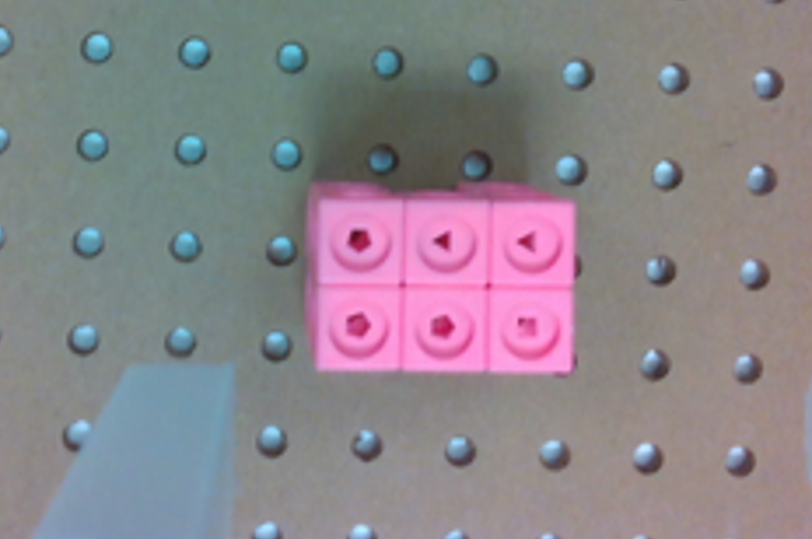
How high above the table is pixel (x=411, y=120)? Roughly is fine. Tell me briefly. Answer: Its height is 0 millimetres.
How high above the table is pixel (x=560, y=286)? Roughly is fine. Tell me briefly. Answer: It's 40 millimetres up.
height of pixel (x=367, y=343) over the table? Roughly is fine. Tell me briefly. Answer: It's 38 millimetres up.
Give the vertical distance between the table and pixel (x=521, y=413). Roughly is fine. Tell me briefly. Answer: Its height is 0 millimetres.
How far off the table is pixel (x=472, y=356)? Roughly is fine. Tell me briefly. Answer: Its height is 41 millimetres.
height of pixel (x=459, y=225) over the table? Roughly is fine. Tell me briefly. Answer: It's 39 millimetres up.
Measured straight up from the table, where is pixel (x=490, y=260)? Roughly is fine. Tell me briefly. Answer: It's 39 millimetres up.
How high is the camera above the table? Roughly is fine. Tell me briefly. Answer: The camera is at 280 millimetres.
